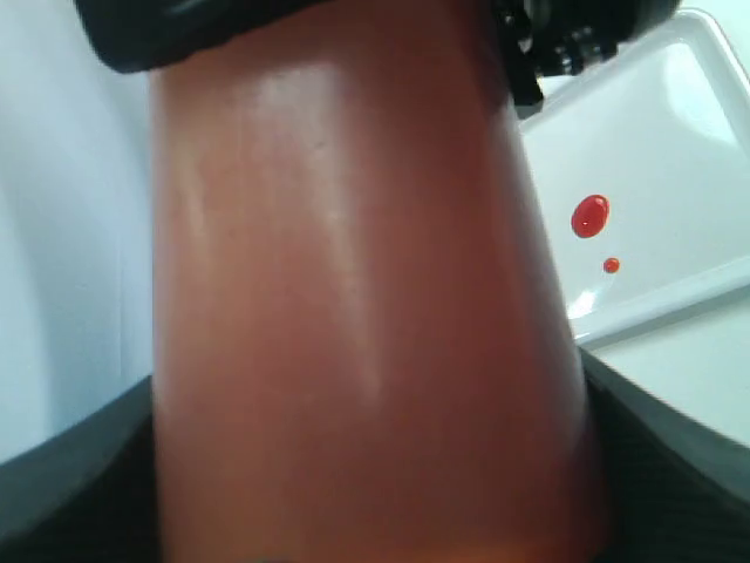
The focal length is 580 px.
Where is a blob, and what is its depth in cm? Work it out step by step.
Location: (590, 214)
Edge pixels: (574, 232), (607, 199)
Span in pixels = sqrt((607 - 574)^2 + (232 - 199)^2) = 47 px
True span: about 3.2 cm
Distance from the camera = focal length * true span / span in pixels = 580 * 3.2 / 47 = 39.5 cm
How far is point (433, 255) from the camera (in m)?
0.08
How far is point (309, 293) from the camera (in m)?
0.08
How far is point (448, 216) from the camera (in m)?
0.08
